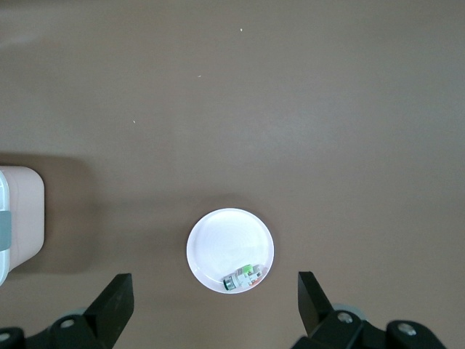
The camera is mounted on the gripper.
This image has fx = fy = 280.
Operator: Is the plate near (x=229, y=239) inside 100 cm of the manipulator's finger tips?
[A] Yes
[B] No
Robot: [A] Yes
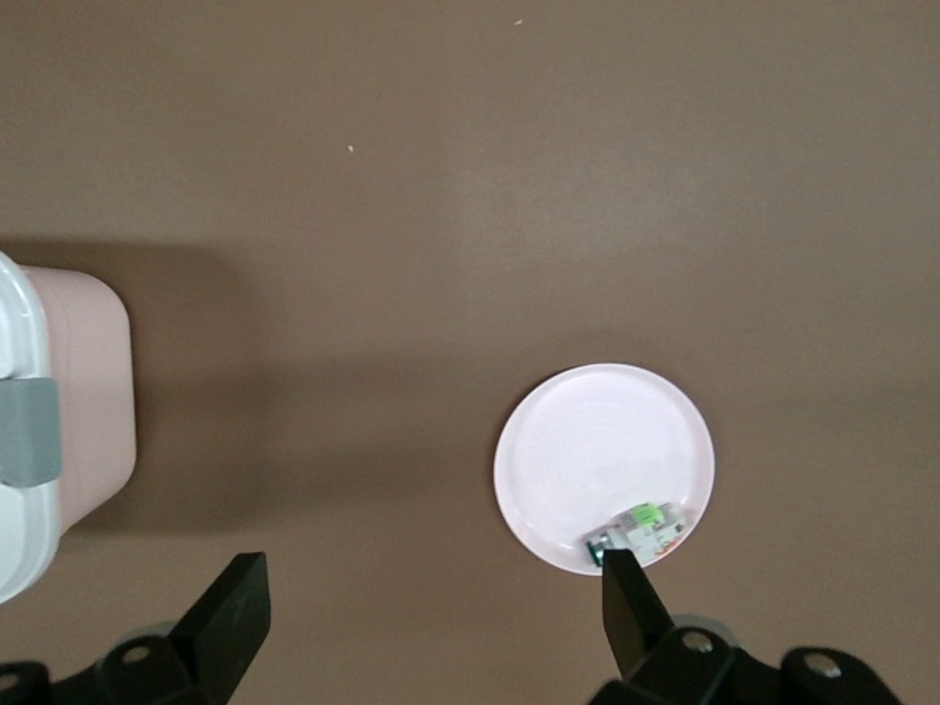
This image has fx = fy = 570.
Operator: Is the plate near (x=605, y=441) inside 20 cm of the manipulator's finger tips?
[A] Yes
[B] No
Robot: [B] No
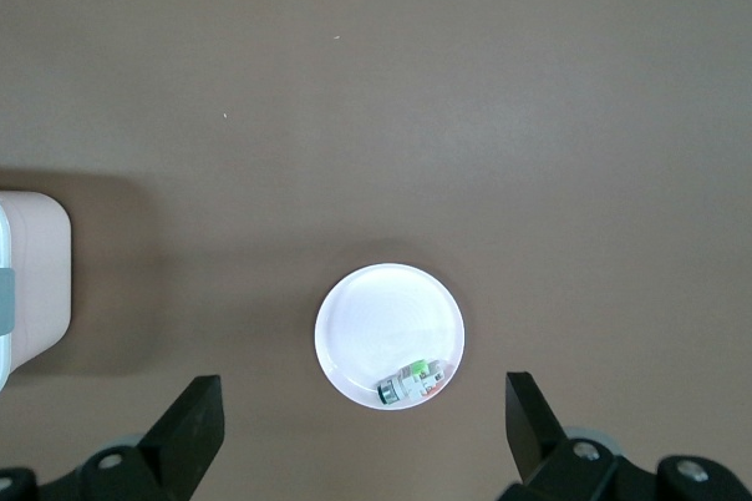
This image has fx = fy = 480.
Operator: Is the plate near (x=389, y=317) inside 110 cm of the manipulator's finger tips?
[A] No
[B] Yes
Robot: [B] Yes
